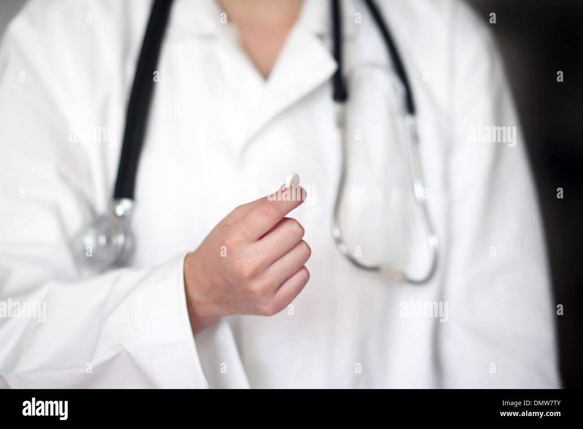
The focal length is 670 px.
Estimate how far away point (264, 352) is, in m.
0.534
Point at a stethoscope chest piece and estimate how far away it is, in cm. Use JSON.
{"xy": [105, 239], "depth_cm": 51.1}
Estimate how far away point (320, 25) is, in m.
0.596
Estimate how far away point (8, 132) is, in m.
0.512
